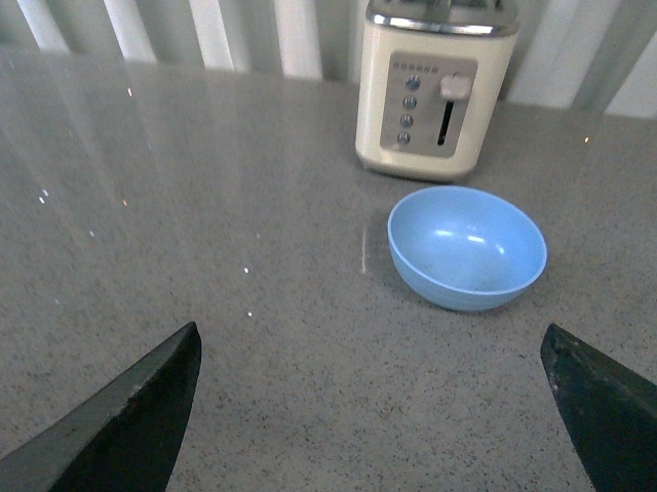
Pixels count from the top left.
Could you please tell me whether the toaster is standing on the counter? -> Yes, it is.
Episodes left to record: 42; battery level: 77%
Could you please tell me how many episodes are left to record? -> There are 42 episodes left to record.
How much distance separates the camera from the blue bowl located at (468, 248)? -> 40.5cm from the camera.
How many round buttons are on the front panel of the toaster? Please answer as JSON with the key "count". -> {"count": 4}
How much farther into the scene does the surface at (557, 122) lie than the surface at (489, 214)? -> I'd say 23.4cm.
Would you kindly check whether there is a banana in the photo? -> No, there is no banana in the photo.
